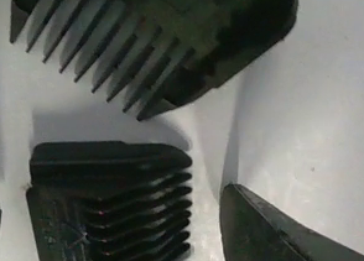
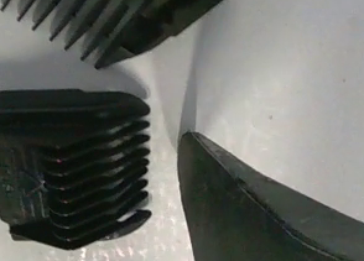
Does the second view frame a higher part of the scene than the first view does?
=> No.
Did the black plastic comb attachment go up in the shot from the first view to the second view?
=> Yes.
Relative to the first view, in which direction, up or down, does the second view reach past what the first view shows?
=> Down.
